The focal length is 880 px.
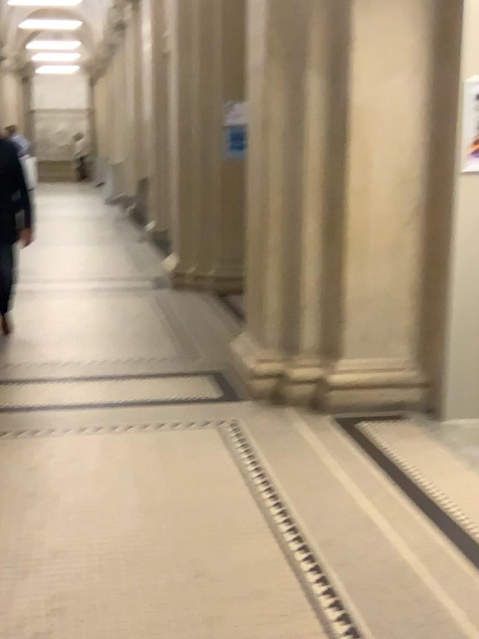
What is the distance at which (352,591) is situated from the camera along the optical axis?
2883mm

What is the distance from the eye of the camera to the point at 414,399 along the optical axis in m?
4.83

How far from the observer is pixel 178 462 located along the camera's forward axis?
4.00m

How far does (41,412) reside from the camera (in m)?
4.66

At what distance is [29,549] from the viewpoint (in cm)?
315

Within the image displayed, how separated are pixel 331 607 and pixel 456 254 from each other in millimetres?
2306

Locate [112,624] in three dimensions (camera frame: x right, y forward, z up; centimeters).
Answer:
(-39, 266, -93)

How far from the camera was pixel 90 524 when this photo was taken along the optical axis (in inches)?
132

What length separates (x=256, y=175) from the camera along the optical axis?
4.95 m

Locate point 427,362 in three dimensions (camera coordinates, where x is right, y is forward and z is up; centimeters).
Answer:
(101, 482, -23)

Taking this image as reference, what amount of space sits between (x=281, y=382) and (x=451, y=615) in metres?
2.31

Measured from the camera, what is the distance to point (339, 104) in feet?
15.4

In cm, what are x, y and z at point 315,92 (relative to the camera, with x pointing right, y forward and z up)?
(40, 469, 119)

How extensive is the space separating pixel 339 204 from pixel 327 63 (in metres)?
0.74

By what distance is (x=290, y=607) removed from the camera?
2.78 meters

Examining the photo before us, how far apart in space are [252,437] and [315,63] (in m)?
1.97
